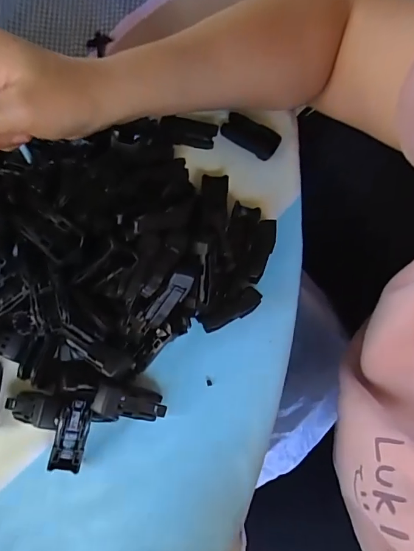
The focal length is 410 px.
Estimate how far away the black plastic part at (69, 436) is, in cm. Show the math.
Endpoints: (80, 398), (63, 470)
Physical size ≈ 4.9 cm
Size in pixels = √((80 − 63)² + (470 − 398)²) = 74 px
Depth = focal length × physical size ÷ size in pixels = 410 × 4.9 ÷ 74 = 27.1 cm
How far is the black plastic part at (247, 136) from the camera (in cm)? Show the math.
Endpoints: (226, 120), (276, 151)
Physical size ≈ 4.7 cm
Size in pixels = √((276 − 226)² + (151 − 120)²) = 59 px
Depth = focal length × physical size ÷ size in pixels = 410 × 4.7 ÷ 59 = 32.7 cm
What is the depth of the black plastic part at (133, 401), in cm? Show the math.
Endpoints: (91, 405), (166, 406)
Physical size ≈ 4.9 cm
Size in pixels = √((166 − 91)² + (406 − 405)²) = 75 px
Depth = focal length × physical size ÷ size in pixels = 410 × 4.9 ÷ 75 = 26.8 cm
